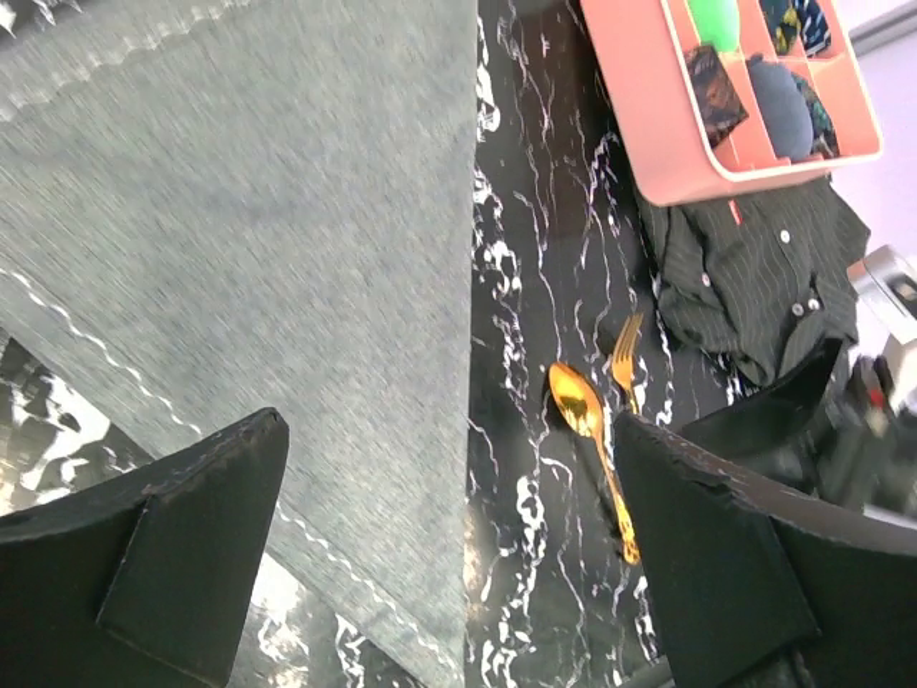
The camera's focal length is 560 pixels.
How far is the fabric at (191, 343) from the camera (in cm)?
34.1
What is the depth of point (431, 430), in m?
0.408
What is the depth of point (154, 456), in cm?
31.2
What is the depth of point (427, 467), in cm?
40.6
